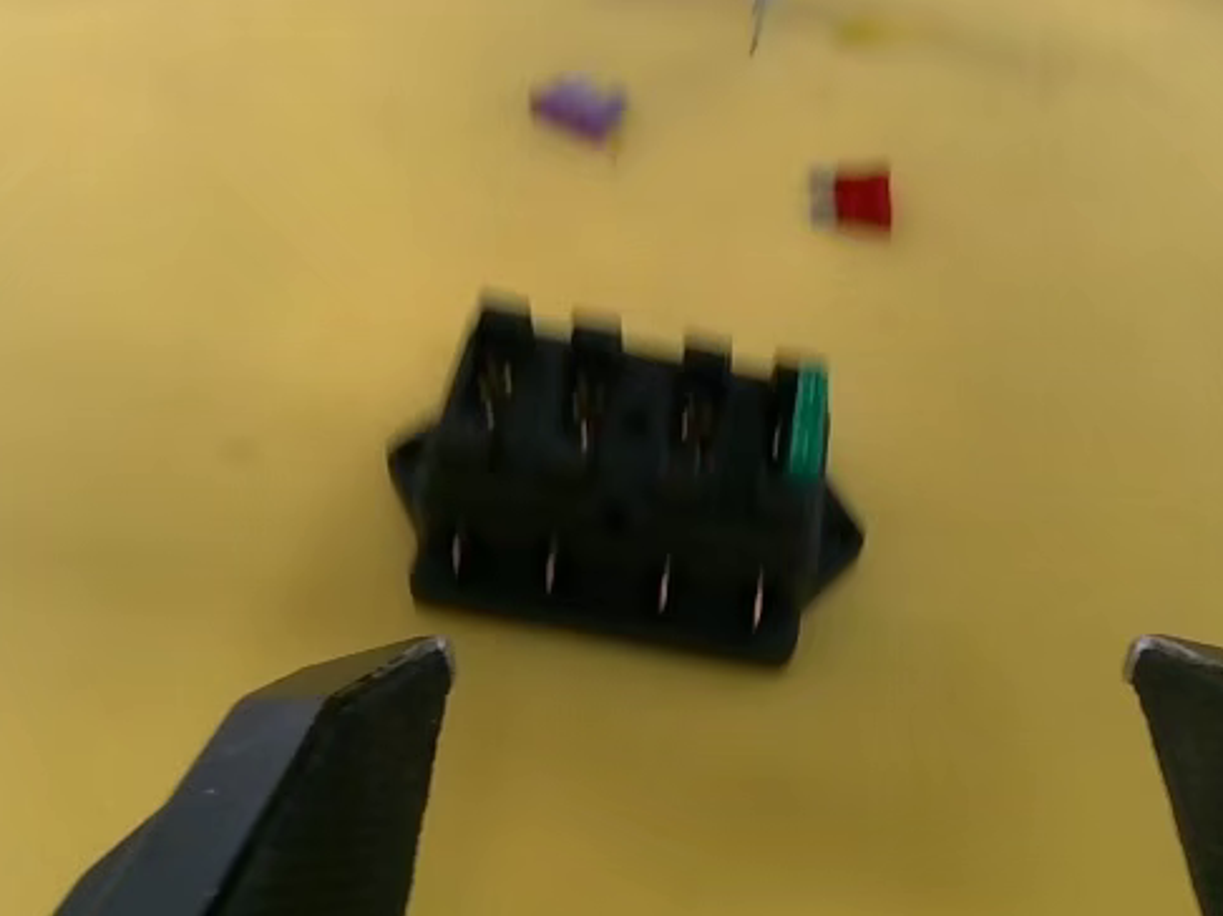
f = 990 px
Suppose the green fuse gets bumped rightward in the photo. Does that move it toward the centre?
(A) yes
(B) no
B
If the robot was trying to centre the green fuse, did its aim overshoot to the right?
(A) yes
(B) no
B
